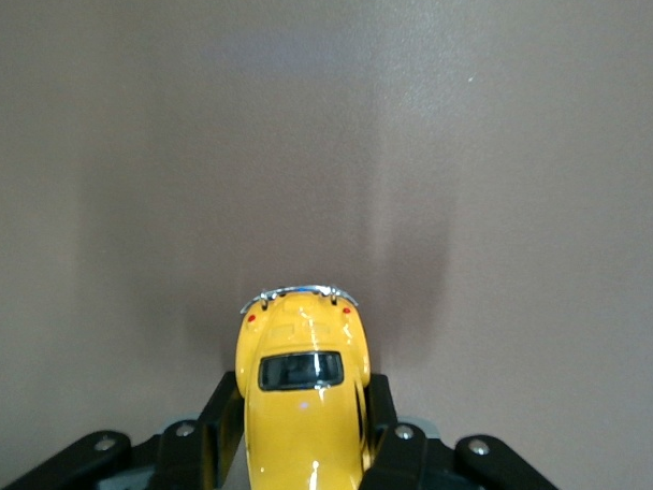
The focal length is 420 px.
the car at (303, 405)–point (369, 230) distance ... 6.7 cm
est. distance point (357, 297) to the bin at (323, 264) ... can't see any bin
